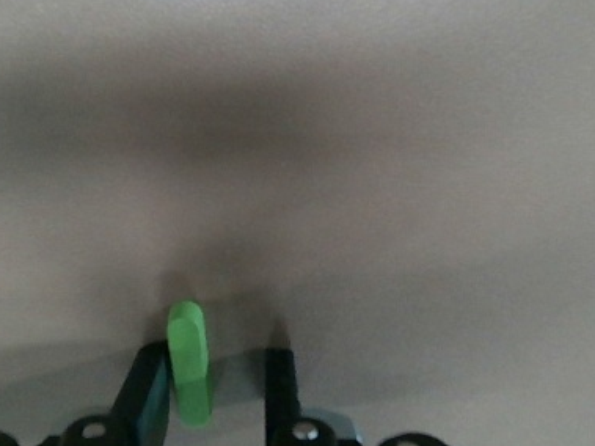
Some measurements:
**What's the as-the-crow-flies distance from the spot at pixel (x=434, y=123) to the green bar at (x=189, y=360)? Give it in mm.**
Roughly 81 mm

**How far does the camera sit from the green bar at (x=189, y=360)? Give it in mm.**
Roughly 151 mm

**For this image, determine the depth of the spot at pixel (x=580, y=369). Give it in mm.**
Roughly 166 mm

